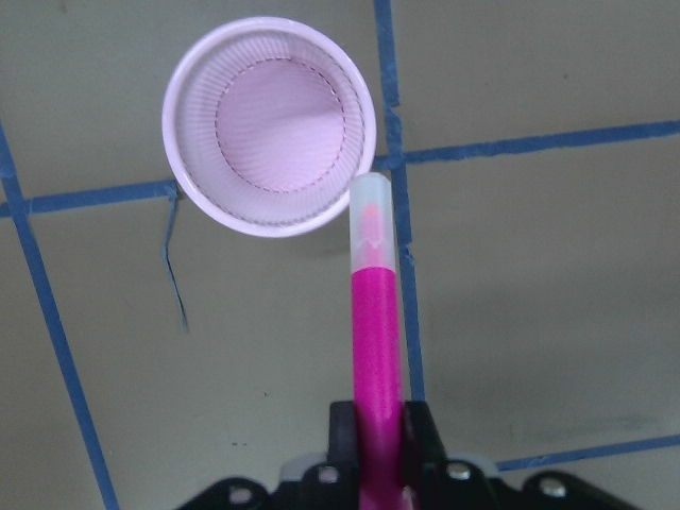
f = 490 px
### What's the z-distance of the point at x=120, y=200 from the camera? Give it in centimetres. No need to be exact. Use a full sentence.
From the viewpoint of this photo, the point at x=120, y=200 is 31 cm away.

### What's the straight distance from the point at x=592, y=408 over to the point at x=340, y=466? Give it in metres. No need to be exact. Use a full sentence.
The real-world distance between the point at x=592, y=408 and the point at x=340, y=466 is approximately 0.33 m.

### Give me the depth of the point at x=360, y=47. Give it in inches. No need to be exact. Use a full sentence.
The range from the camera to the point at x=360, y=47 is 12 in.

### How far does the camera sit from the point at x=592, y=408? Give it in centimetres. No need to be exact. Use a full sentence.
The distance from the camera to the point at x=592, y=408 is 38 cm.

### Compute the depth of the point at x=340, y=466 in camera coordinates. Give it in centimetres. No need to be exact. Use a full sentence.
The camera is separated from the point at x=340, y=466 by 12 cm.

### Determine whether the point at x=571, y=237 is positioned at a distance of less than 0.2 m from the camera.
No

